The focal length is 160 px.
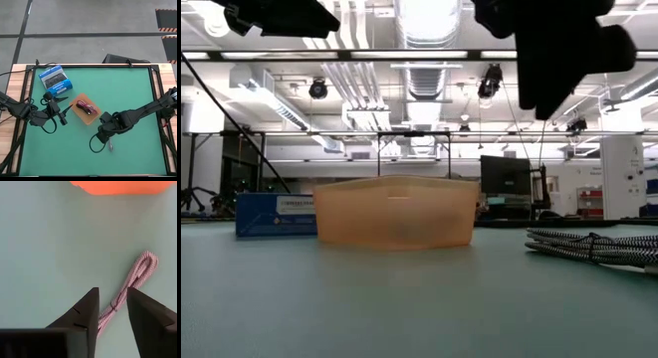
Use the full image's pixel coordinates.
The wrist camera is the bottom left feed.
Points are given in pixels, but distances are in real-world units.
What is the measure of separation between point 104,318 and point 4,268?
177mm

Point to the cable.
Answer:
[138, 274]

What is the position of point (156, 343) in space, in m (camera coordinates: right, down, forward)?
(0.028, 0.030, 0.063)

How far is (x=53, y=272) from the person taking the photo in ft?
0.81

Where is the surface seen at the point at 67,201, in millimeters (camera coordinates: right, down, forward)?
(-30, -97, 230)

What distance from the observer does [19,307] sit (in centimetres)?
26.5

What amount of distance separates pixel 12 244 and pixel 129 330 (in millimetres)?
220

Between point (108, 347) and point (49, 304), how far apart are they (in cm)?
11.0

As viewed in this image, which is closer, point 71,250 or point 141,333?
point 141,333

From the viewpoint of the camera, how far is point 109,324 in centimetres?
22.8

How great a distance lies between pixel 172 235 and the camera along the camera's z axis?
19.6cm

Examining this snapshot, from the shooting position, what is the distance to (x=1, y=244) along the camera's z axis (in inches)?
10.37

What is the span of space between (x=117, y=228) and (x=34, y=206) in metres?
0.13

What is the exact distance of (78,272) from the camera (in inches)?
9.27

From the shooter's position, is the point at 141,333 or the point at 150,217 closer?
the point at 141,333

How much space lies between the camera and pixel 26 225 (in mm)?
250

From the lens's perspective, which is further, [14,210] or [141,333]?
[14,210]

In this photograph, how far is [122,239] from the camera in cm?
21.4
